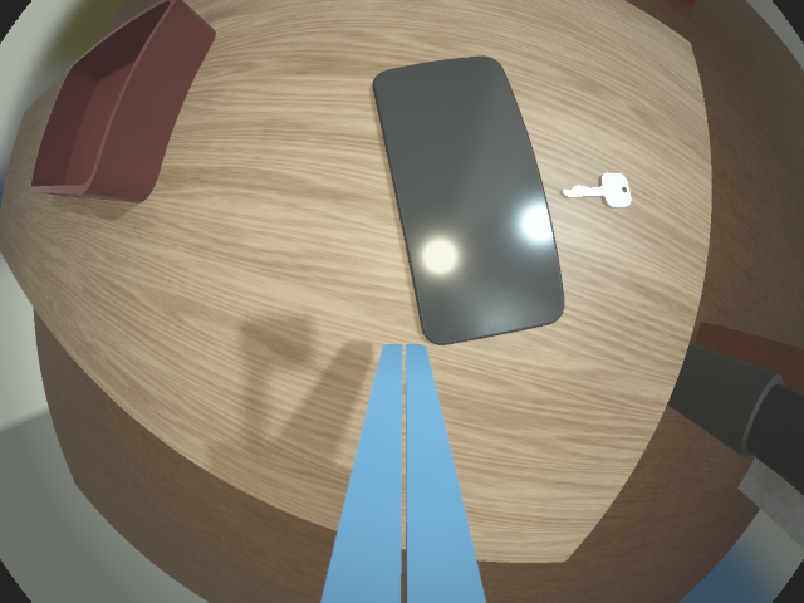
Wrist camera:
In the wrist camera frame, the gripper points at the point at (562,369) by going down.
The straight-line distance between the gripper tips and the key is 14.5cm.
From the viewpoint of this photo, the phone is 13.9cm away.
